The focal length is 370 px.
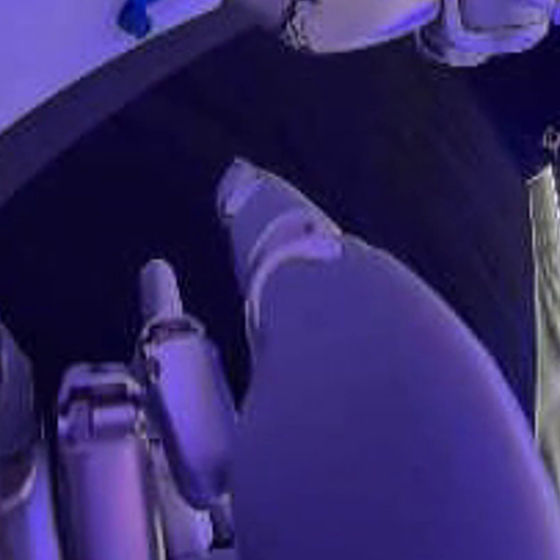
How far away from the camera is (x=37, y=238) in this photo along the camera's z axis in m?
0.29

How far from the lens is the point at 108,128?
1.147 ft

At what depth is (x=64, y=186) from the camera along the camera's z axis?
0.31 meters

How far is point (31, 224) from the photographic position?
0.929 ft

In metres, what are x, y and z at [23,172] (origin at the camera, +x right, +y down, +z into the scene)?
(-0.221, -0.080, 0.270)

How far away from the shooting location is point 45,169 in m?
0.30

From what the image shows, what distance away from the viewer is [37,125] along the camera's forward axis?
0.842ft

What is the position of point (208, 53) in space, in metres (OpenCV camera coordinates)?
(-0.095, -0.248, 0.466)

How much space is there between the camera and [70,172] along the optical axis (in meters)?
0.32

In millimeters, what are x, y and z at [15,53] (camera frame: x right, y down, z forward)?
(-151, -109, 167)

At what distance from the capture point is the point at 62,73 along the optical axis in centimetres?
22.0

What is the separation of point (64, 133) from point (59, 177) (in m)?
0.03

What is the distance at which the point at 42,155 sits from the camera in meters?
0.29
